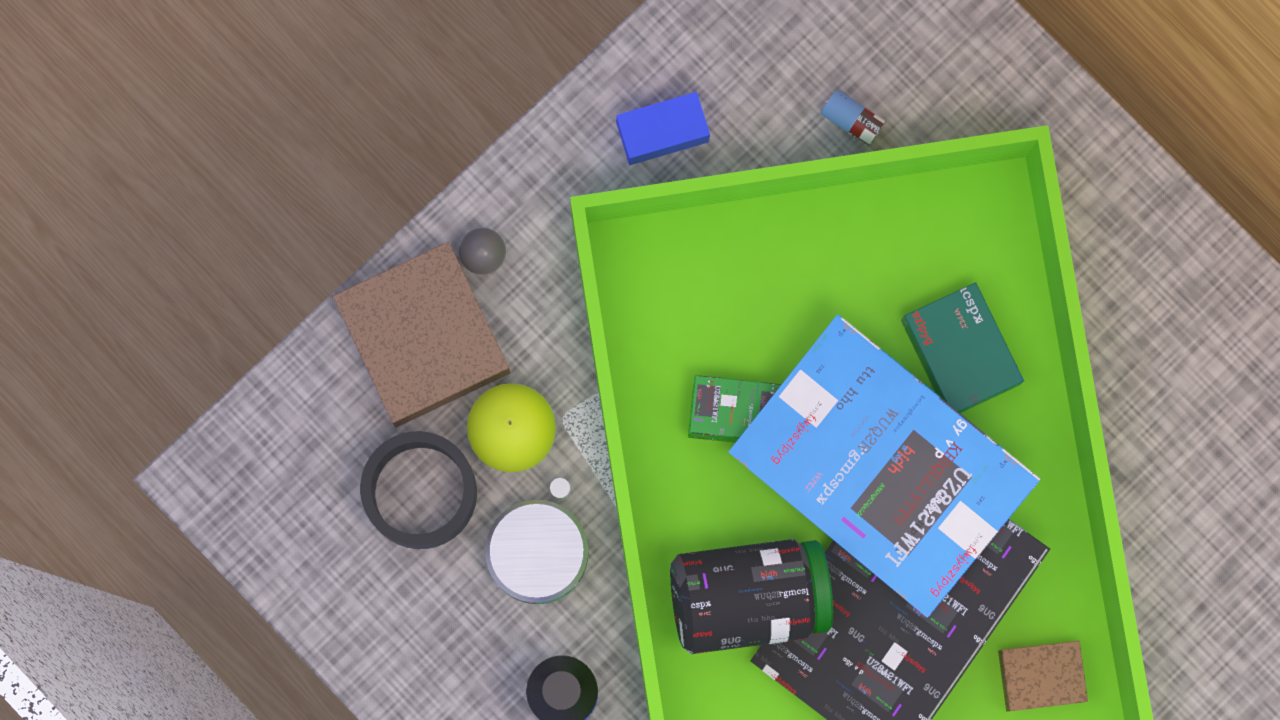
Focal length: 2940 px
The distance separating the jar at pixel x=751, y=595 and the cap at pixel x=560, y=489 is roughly 0.20 m.
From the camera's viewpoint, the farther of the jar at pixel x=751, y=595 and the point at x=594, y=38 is the point at x=594, y=38.
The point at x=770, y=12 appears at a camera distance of 2.52 m.
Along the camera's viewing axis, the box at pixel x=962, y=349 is 2.45 m out.
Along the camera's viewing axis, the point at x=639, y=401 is 2.47 m out.
